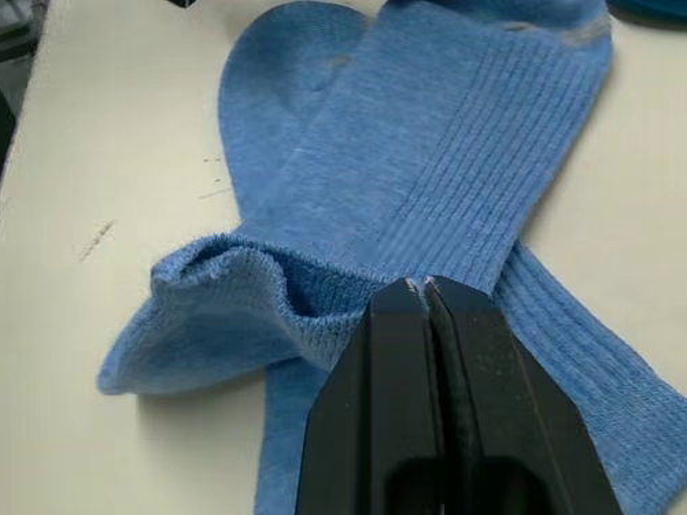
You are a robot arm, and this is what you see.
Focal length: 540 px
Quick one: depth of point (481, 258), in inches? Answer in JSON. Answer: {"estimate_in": 5.5}
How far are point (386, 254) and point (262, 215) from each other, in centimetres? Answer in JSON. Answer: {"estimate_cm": 4.0}
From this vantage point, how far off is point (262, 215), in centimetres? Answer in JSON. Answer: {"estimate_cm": 16.1}
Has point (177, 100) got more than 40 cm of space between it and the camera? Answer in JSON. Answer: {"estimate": false}
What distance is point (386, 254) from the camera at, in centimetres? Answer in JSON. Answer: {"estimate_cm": 14.5}
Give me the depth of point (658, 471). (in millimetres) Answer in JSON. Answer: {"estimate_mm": 107}
